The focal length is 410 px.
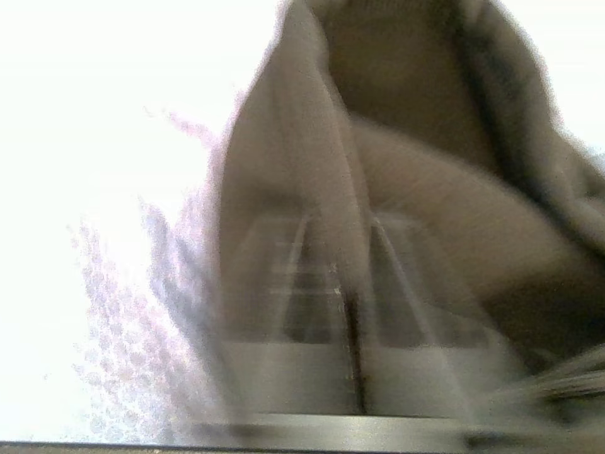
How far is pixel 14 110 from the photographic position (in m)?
0.202

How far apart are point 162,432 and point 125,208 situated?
9.5 cm

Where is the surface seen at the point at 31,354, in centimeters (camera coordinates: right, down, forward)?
(-10.7, 5.0, 15.9)

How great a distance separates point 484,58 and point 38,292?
21.5 cm

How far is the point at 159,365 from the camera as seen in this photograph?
15.9 centimetres

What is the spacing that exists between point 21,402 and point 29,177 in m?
0.098

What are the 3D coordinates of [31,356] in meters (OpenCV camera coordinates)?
(-0.107, 0.051, 0.159)

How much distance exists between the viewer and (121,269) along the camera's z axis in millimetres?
172

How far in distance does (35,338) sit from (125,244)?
0.050m

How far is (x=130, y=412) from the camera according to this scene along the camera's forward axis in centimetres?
15.2

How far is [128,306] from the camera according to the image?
0.547 feet

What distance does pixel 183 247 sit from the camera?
0.178 m

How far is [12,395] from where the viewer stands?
15.4 cm

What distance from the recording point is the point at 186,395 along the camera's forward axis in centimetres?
15.6

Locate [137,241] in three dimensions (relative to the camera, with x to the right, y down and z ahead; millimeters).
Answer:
(-72, 6, 177)

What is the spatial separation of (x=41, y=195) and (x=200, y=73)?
97 mm

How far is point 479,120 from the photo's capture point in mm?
178

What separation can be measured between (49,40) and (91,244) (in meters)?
0.124
